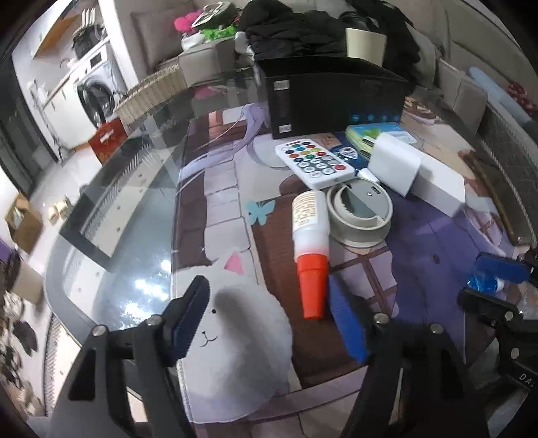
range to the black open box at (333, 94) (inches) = 6.4
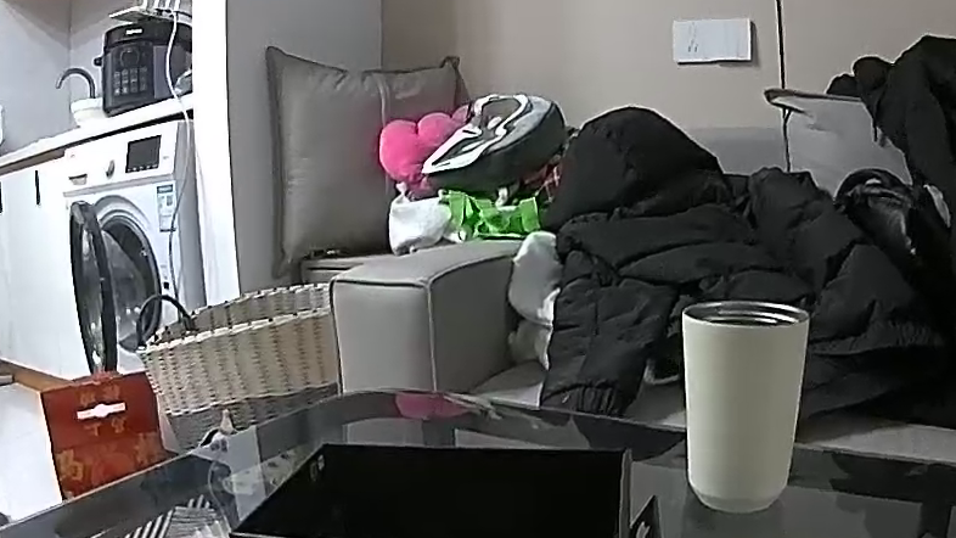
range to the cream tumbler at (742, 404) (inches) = 17.5
